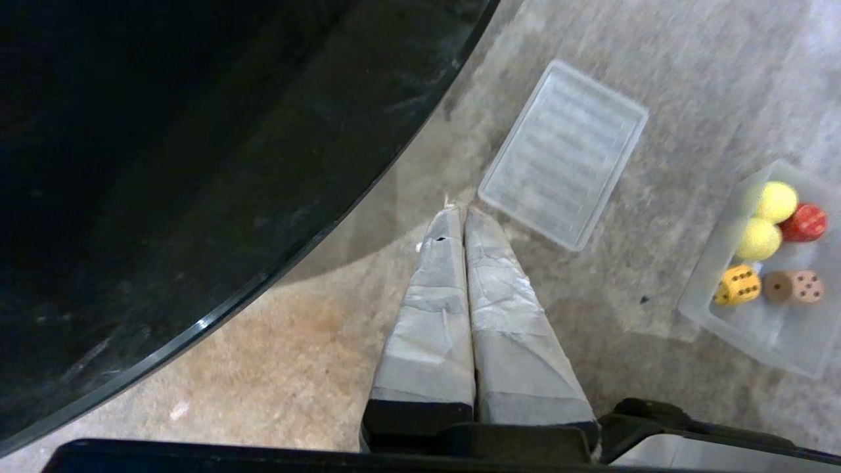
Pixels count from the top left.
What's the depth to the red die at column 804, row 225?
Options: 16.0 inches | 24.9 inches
24.9 inches
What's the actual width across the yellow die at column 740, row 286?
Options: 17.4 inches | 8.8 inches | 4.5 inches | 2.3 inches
2.3 inches
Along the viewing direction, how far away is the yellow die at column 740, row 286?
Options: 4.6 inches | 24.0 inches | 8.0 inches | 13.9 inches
24.0 inches
